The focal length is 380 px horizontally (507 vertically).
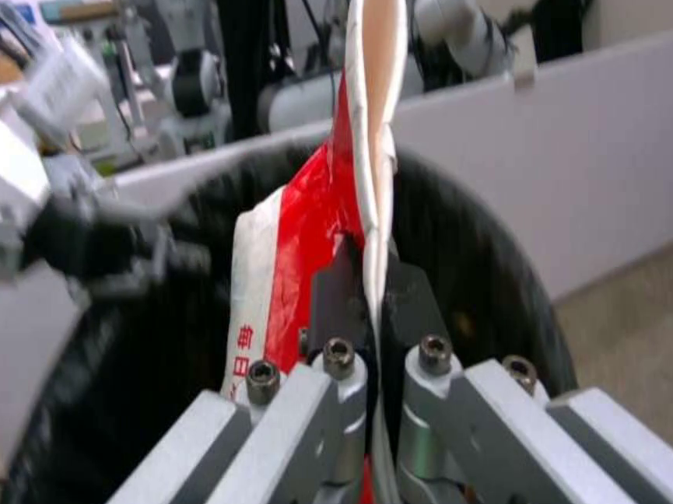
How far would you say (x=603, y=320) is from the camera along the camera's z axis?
2.775 ft

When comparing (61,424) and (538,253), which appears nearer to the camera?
(61,424)

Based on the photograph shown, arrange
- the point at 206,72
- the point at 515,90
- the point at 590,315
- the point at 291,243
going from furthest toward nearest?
the point at 206,72
the point at 590,315
the point at 515,90
the point at 291,243

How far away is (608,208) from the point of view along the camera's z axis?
0.89 m

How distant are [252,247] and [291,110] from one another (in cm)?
89.1

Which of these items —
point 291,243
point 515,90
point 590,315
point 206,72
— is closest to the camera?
point 291,243

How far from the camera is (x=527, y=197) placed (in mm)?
781

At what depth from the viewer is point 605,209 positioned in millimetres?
884

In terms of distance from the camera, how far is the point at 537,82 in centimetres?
71.4

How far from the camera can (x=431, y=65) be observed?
4.199 ft

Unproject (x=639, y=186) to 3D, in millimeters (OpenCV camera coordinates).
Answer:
(713, -116, 908)

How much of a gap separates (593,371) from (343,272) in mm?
810

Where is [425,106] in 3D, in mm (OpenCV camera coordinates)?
(148, -181, 638)

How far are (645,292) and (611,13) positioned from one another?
85.1 centimetres

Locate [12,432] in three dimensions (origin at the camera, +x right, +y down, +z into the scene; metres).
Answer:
(-0.457, 0.192, 0.516)

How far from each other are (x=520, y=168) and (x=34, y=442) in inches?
31.03

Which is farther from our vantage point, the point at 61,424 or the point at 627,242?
the point at 627,242

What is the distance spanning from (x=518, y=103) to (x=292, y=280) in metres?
0.68

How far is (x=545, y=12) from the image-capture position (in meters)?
1.50

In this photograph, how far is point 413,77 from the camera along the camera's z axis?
4.040 ft

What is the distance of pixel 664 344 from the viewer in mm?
774

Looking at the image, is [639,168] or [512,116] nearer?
[512,116]

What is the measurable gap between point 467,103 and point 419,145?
0.341 ft
